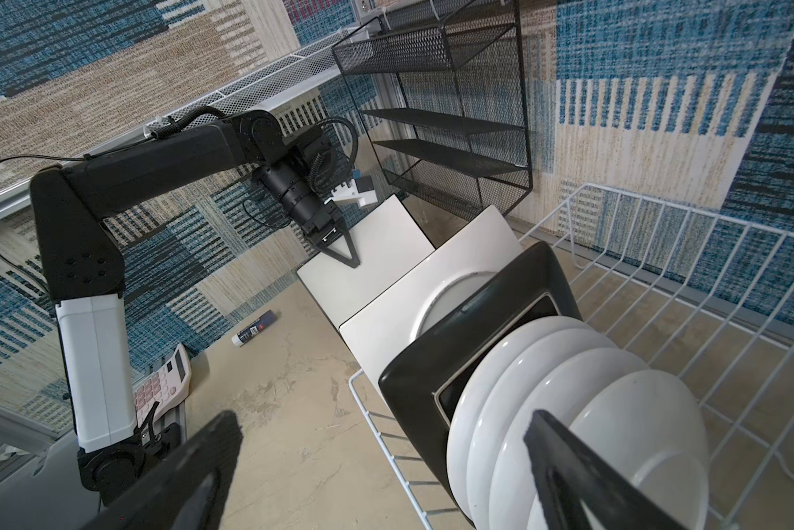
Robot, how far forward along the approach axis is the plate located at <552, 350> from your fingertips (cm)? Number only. 12.0
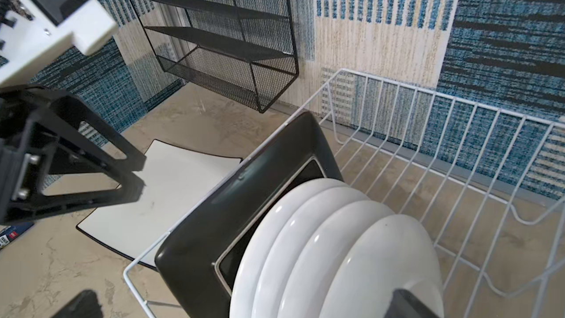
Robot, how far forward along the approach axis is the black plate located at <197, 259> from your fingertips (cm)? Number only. 10.7
